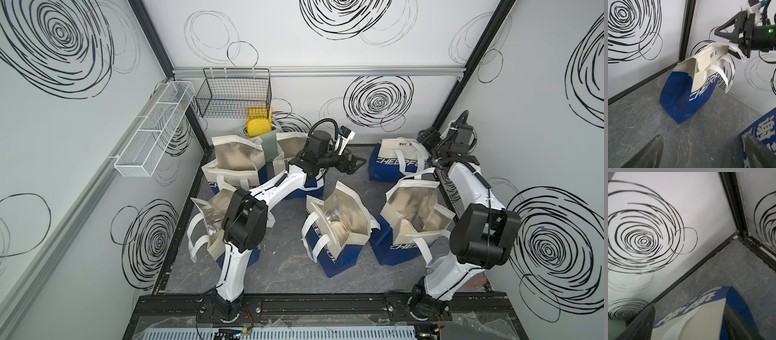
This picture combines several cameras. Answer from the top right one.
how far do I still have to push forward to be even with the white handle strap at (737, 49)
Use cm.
21.4 cm

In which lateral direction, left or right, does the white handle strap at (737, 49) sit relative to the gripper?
right

